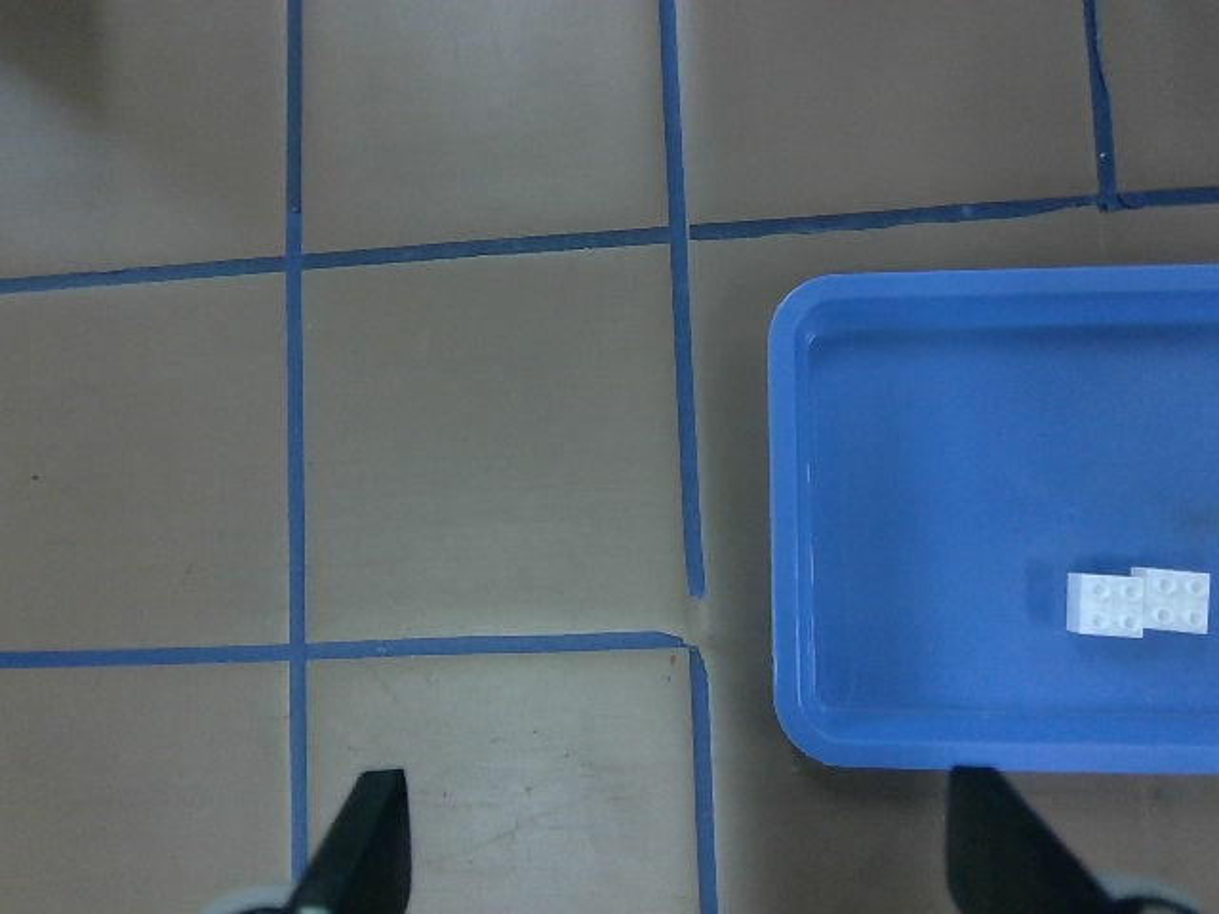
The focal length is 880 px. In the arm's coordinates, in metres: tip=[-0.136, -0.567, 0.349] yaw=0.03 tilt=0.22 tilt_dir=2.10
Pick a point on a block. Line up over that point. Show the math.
Block: at (1101, 600)
Where the gripper would land: (701, 610)
Gap right in the picture: about 0.212 m
Gap up in the picture: about 0.006 m
Picture right, in the arm's axes = (cos(yaw), sin(yaw)) = (cos(0.03), sin(0.03)) = (1.000, 0.030)
Picture up, in the arm's axes = (-sin(yaw), cos(yaw)) = (-0.030, 1.000)
Move = gap right * picture right + gap up * picture up = 0.212 * (1.000, 0.030) + 0.006 * (-0.030, 1.000) = (0.212, 0.012) m
Target = tip + move = (-0.136, -0.567) + (0.212, 0.012) = (0.076, -0.555) m
Distance to move = sqrt(0.212^2 + 0.012^2) = 0.212 m
Lined up before moving (within 0.02 m)? 0.212 >= 0.02, so no
